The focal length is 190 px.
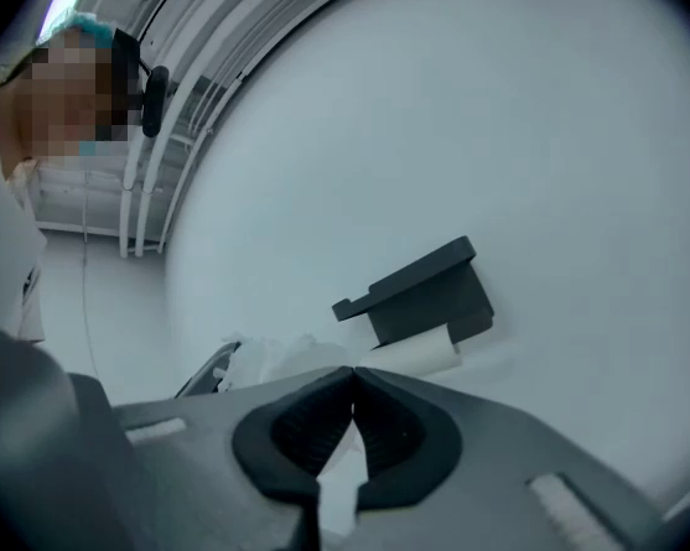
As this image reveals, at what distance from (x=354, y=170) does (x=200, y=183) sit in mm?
1293

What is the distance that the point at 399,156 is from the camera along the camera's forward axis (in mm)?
293

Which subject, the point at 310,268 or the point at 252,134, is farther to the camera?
the point at 252,134

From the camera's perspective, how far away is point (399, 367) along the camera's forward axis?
176mm

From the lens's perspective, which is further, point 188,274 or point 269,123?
point 188,274

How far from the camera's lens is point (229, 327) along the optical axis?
0.614 m

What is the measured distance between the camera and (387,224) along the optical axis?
0.304 metres

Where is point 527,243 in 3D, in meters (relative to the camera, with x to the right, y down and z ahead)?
(0.248, -0.045, 0.189)

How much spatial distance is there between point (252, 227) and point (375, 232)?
420mm

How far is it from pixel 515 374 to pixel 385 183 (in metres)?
0.368

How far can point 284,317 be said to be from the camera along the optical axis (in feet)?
1.442

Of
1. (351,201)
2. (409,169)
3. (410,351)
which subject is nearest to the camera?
(410,351)

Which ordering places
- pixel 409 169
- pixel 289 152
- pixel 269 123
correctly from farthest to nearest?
pixel 269 123 → pixel 289 152 → pixel 409 169

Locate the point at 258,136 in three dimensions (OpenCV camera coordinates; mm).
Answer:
(-343, -538, 597)

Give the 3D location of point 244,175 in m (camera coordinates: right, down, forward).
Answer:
(-0.383, -0.379, 0.617)

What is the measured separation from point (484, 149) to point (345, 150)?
27.1cm

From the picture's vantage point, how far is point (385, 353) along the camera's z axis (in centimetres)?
19.0

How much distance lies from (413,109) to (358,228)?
10.40 inches

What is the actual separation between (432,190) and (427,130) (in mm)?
122

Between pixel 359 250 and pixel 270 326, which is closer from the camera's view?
pixel 359 250

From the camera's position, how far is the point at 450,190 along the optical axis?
0.247m

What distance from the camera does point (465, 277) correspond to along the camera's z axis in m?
0.221

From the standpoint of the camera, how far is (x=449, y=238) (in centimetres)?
25.0
